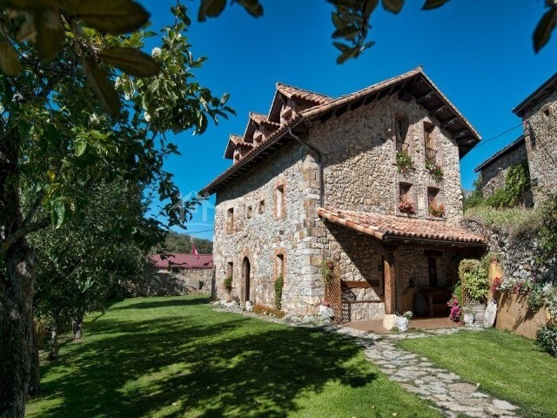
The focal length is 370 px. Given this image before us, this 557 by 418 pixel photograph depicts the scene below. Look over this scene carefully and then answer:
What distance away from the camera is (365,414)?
4238mm

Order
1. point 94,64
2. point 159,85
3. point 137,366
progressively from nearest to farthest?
point 94,64
point 159,85
point 137,366

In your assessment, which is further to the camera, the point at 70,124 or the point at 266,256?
the point at 266,256

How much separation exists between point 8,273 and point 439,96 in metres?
14.3

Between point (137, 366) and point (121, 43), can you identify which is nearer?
point (121, 43)

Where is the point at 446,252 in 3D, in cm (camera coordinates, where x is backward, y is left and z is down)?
(-1324, -602, 157)

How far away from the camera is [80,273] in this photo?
7.26m

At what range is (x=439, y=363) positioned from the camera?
6.24m

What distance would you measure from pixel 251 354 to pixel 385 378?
2.71m

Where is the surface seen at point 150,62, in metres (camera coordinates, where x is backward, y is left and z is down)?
(-0.62, 0.21, -0.25)

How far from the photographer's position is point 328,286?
1083cm

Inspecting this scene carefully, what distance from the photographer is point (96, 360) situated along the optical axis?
7648 mm

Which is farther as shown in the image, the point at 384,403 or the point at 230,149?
the point at 230,149

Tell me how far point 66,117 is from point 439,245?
10.6m

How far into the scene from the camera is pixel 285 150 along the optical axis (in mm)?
12859

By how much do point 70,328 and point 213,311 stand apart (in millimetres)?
5280

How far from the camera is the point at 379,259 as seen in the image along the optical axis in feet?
39.1

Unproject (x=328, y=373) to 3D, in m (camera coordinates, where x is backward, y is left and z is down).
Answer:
(-5.80, -0.78, 2.57)

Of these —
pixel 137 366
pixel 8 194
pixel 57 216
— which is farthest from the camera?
pixel 137 366

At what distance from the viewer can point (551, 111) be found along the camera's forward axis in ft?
50.4

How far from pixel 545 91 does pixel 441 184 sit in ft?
20.7

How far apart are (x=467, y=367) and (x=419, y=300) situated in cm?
638

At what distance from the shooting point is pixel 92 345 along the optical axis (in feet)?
30.2
